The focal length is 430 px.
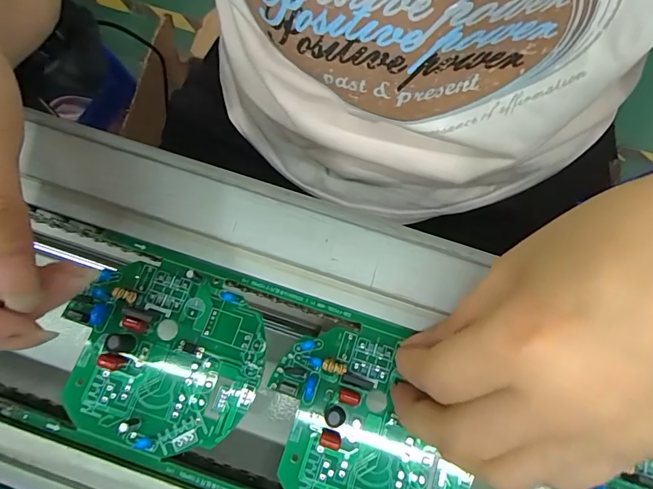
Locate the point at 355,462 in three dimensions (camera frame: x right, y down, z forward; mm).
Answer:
(13, 98, 193)

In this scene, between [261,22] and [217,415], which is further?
[261,22]

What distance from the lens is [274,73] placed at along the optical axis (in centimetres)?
26.0

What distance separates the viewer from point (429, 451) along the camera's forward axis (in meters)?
0.195

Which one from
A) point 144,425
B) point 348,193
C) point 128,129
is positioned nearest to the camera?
point 144,425

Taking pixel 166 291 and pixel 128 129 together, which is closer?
pixel 166 291

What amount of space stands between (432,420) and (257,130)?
28.3 centimetres

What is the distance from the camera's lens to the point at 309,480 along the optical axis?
0.190 m

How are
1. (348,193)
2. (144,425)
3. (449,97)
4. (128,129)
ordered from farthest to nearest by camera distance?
(128,129), (348,193), (449,97), (144,425)

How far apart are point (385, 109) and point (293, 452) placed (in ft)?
0.573

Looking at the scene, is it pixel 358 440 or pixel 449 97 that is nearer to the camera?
pixel 358 440

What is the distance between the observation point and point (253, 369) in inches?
8.00

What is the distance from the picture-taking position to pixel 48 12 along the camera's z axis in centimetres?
23.4

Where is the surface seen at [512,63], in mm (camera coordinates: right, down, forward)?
(89, -86, 206)

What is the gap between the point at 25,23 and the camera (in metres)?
0.209

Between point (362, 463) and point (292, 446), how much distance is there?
32 millimetres

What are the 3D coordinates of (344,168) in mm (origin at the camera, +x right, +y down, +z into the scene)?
(14, -58, 327)

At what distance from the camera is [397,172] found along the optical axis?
301 millimetres

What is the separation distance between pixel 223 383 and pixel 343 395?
5.6cm

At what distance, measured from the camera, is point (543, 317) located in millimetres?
122

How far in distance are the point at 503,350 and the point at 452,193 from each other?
231mm

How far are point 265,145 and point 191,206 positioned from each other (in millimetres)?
167

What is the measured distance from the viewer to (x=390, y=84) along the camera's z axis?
21.2 cm
